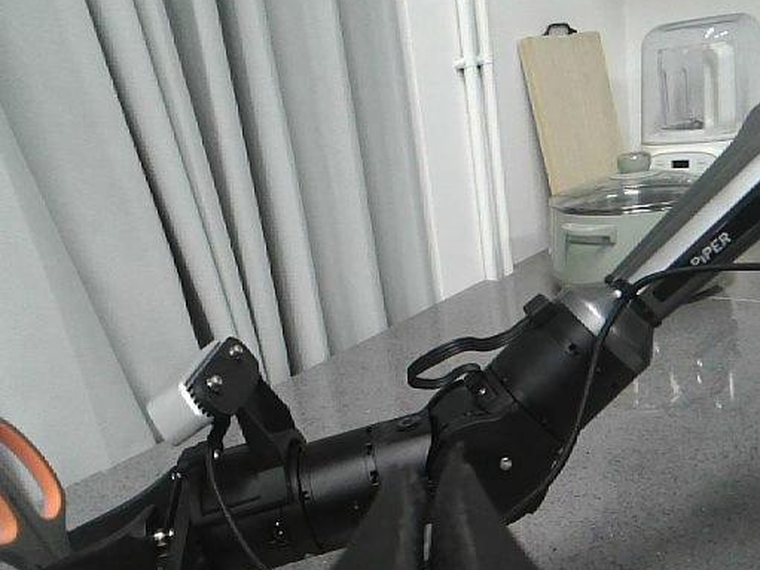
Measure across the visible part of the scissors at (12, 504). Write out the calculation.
Actual size ≈ 7.0 cm
Endpoints: (12, 426), (12, 564)
Apparent size = 564 - 426 = 138 px
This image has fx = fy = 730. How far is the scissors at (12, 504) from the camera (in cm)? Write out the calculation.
Distance = focal length * actual size / apparent size = 730 * 7.0 / 138 = 37.0 cm
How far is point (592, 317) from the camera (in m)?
0.346
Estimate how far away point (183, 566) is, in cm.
33.0
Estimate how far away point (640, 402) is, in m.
0.711
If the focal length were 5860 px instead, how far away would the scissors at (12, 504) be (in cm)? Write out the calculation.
Distance = focal length * actual size / apparent size = 5860 * 7.0 / 138 = 297.2 cm
